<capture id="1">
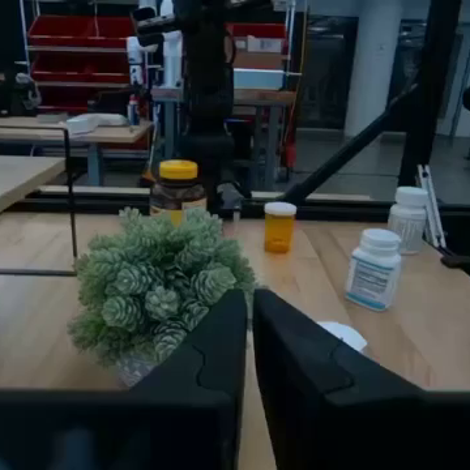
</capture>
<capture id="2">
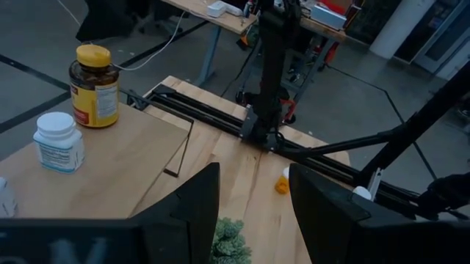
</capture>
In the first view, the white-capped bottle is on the right.
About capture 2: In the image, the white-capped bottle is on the left.
